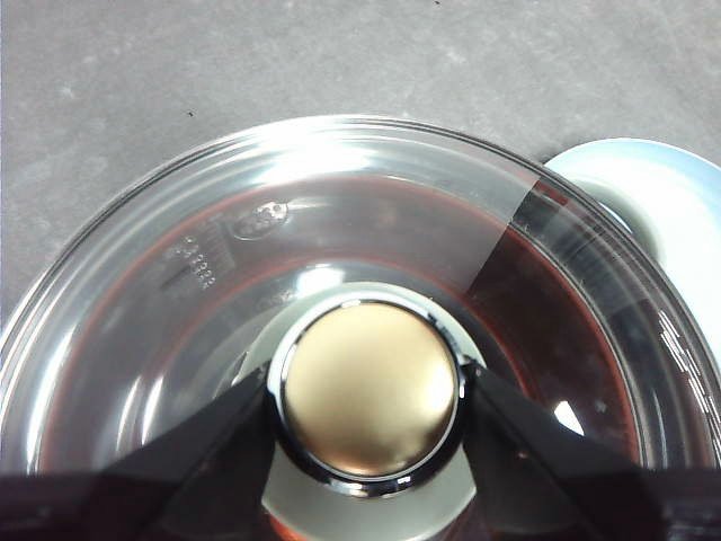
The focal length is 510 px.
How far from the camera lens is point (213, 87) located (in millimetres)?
381

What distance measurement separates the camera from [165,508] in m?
0.08

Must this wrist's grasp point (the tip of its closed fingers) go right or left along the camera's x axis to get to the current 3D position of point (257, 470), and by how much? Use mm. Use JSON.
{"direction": "left", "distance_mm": 26}

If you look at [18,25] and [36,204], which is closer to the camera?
[36,204]

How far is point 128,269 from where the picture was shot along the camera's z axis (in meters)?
0.19

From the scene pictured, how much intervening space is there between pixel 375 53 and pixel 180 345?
0.29 metres

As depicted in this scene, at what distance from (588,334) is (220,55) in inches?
13.29

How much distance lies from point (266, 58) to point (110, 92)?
0.12 meters

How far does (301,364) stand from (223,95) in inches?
12.50

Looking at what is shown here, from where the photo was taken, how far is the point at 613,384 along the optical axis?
0.18 m

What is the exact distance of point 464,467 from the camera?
0.425 ft

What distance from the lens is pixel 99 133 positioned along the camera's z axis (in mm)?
359

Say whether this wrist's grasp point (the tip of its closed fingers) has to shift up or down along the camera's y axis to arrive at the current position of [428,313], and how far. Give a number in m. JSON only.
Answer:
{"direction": "up", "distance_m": 0.020}

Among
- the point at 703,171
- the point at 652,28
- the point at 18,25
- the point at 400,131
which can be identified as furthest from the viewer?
the point at 652,28

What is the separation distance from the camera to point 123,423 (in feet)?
0.63

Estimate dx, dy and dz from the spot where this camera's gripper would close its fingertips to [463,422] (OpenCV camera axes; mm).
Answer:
(22, 7, 1)

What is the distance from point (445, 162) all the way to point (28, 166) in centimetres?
29.6

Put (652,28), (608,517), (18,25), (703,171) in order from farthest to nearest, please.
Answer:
(652,28) > (18,25) > (703,171) > (608,517)

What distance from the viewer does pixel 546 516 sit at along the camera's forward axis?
0.09m

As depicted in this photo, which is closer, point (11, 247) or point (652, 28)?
point (11, 247)

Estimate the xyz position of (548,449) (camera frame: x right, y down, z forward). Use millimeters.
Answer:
(30, 30, 86)

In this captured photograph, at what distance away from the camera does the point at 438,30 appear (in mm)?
419

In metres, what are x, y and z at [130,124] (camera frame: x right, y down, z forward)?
(-0.169, -0.104, 0.364)

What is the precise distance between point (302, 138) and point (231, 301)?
2.90 inches

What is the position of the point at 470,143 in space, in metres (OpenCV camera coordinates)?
(0.042, -0.052, 0.210)

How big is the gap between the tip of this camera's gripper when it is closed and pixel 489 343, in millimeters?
104

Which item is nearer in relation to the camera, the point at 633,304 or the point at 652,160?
the point at 633,304
